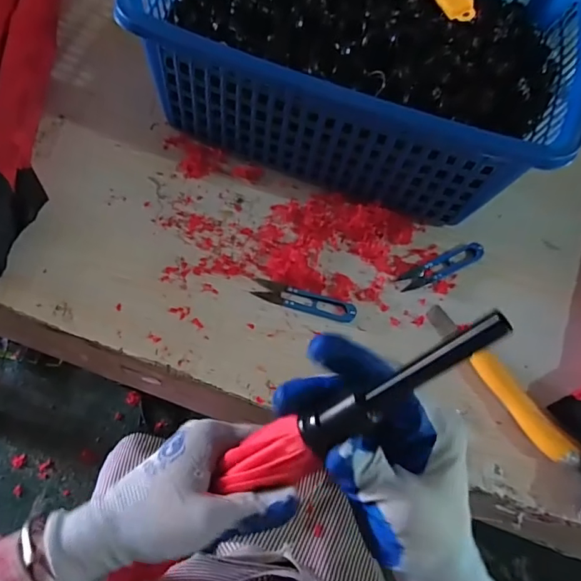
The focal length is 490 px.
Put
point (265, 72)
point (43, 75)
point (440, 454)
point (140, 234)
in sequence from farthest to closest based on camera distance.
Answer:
point (43, 75), point (140, 234), point (265, 72), point (440, 454)

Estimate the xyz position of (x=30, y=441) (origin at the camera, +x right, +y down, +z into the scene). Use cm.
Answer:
(-60.0, 34.9, 103.6)

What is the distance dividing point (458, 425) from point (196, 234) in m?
0.386

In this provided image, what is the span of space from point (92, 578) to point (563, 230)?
65.5 centimetres

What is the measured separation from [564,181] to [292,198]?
1.189 feet

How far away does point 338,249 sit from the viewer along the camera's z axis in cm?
59.0

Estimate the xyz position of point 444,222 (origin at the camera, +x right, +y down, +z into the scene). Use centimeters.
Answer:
(18.1, -7.8, 62.0)

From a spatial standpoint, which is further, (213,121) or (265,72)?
(213,121)

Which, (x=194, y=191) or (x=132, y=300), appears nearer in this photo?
(x=132, y=300)

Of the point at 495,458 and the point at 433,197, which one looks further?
the point at 433,197

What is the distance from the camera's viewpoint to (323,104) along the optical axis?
0.505 metres

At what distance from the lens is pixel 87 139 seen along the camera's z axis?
60.3cm

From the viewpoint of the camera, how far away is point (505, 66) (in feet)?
1.836

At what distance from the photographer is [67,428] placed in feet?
3.585

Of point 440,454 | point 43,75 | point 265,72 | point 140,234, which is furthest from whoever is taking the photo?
point 43,75

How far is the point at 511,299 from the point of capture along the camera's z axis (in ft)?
1.947

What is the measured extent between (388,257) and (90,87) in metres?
0.444

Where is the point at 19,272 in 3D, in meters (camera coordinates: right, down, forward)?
(-0.290, -0.019, 0.494)

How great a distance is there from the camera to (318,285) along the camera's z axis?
0.550m

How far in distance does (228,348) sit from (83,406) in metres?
0.808

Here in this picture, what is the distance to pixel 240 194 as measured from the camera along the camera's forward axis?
604 millimetres

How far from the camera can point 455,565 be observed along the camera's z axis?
9.84 inches

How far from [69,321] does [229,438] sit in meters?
0.281
